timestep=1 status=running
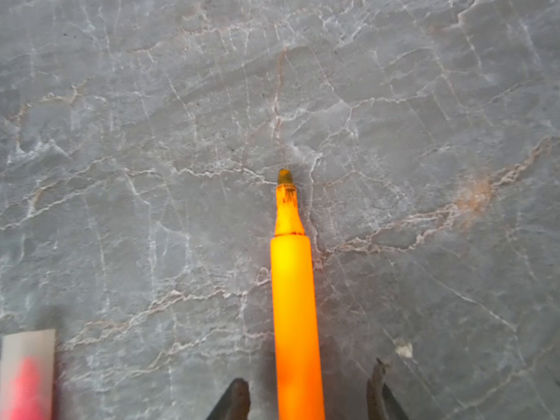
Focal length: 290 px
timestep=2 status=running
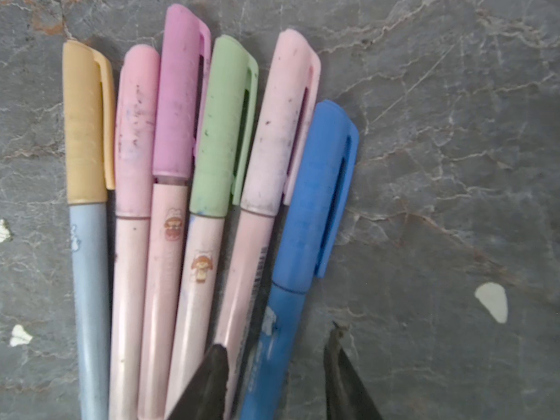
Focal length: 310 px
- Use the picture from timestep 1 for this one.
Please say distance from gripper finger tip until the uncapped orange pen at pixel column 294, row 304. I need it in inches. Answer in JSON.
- {"value_in": 1.1}
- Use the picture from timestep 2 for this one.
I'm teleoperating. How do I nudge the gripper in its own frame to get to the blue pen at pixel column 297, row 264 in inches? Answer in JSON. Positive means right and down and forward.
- {"right_in": 0.4, "down_in": -0.8, "forward_in": 0.7}
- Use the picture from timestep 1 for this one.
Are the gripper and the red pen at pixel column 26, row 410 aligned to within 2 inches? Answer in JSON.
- {"value": false}
